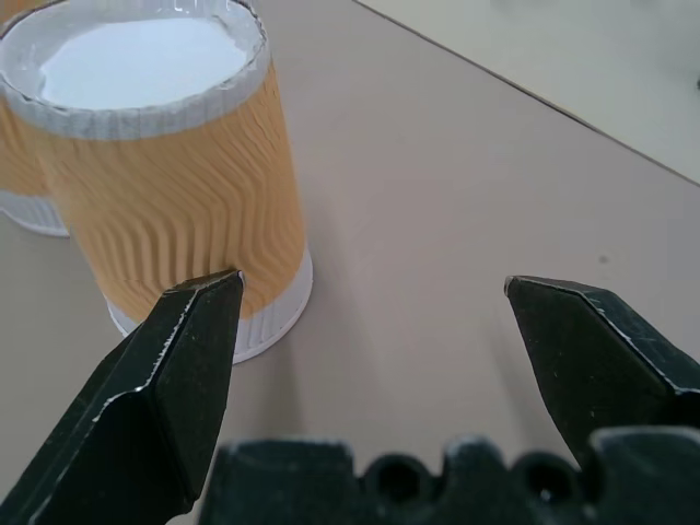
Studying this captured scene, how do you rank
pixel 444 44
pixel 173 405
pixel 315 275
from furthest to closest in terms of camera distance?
1. pixel 444 44
2. pixel 315 275
3. pixel 173 405

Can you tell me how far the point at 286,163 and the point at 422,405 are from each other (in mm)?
86

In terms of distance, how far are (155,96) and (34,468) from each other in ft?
0.234

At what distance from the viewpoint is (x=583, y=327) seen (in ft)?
0.242

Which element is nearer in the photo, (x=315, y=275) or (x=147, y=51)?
(x=147, y=51)

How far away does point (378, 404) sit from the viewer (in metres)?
0.137

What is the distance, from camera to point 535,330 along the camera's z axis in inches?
3.56

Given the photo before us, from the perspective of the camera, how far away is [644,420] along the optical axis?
0.200 ft

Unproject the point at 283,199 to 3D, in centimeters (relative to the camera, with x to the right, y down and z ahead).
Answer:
(-1.7, -1.8, 12.2)

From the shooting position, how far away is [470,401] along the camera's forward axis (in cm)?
13.8

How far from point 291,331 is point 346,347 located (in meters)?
0.020

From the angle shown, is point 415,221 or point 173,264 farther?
point 415,221

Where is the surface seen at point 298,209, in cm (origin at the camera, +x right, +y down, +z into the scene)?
(-1.5, -1.7, 14.0)

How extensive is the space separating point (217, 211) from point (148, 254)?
2.0 cm

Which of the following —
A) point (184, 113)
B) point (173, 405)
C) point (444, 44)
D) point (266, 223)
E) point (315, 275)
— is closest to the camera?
point (173, 405)

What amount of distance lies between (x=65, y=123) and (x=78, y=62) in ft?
0.061

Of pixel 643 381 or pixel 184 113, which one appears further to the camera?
pixel 184 113

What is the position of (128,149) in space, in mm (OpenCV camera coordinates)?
(-45, -24, 89)

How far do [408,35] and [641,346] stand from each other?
289 millimetres

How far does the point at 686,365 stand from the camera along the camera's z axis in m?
0.061

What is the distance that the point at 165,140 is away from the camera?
0.297 ft

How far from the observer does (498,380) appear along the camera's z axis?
143 mm

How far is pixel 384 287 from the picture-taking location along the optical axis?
0.539 ft
